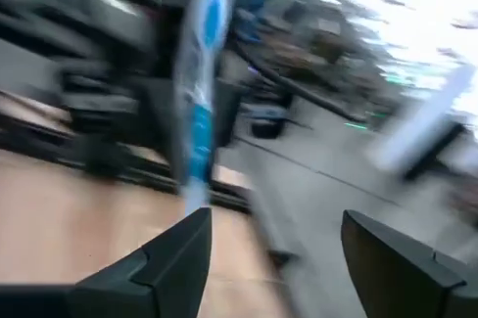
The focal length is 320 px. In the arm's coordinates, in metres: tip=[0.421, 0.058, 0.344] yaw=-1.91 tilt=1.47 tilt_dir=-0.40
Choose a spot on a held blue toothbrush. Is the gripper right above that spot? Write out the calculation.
Held blue toothbrush: at (199, 98)
Where the gripper would land: below the image
Offset right in the image ≈ -0.043 m
Offset up in the image ≈ 0.118 m
Image right, in the arm's axes = (cos(yaw), sin(yaw)) = (cos(-1.91), sin(-1.91)) = (-0.333, -0.943)
Image up, in the arm's axes = (-sin(yaw), cos(yaw)) = (0.943, -0.333)
Move = offset right × image right + offset up × image up = -0.043 × (-0.333, -0.943) + 0.118 × (0.943, -0.333) = (0.126, 0.001) m
Goal = tip + move = (0.421, 0.058) + (0.126, 0.001) = (0.547, 0.059) m
Distance to move = √(0.126² + 0.001²) = 0.126 m
Lined up (within 0.02 m)? 0.126 ≥ 0.02, so no
